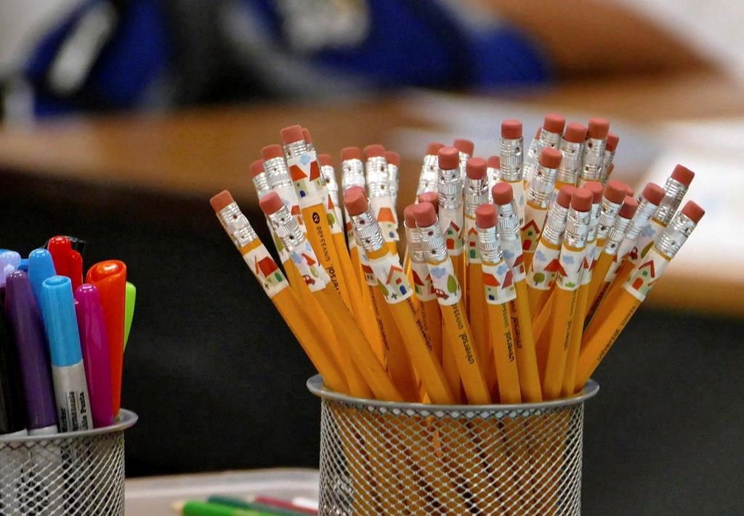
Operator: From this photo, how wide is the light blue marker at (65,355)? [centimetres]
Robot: 1.0 cm
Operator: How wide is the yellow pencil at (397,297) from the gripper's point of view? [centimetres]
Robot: 0.9 cm
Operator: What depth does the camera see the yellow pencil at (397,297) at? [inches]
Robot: 18.4 in
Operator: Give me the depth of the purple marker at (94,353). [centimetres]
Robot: 47.5 cm
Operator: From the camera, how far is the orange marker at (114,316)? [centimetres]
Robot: 48.3 cm
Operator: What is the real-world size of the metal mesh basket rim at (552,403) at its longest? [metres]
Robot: 0.093 m
